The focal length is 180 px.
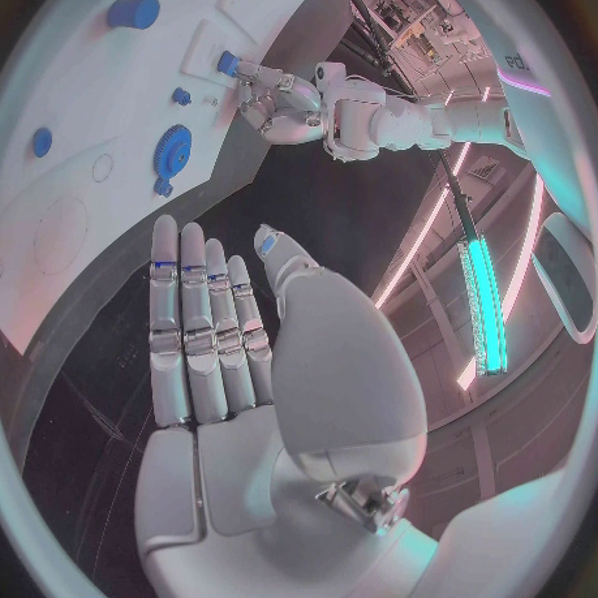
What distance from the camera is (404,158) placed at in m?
0.827

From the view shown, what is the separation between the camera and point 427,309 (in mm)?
1966

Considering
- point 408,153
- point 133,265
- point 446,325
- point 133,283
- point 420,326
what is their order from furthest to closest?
1. point 420,326
2. point 446,325
3. point 408,153
4. point 133,283
5. point 133,265

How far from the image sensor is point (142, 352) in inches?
20.81

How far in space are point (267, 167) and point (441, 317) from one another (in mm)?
2013

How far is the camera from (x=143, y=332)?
55.7 centimetres

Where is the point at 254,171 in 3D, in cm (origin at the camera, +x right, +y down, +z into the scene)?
(-18.4, -43.7, 65.7)

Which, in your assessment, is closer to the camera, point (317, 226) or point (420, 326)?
point (317, 226)

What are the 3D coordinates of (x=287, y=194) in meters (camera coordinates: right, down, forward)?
(-0.063, -0.483, 0.946)

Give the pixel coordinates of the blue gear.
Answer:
(170, 155)

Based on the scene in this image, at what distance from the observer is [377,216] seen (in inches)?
40.14

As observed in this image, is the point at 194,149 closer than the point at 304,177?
Yes

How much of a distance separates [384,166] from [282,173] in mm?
609

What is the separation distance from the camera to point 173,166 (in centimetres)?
16.2

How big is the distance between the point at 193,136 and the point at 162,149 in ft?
0.230

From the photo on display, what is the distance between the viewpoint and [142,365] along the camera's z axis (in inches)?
20.21

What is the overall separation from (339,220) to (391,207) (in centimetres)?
35.8

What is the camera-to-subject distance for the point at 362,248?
1128 millimetres
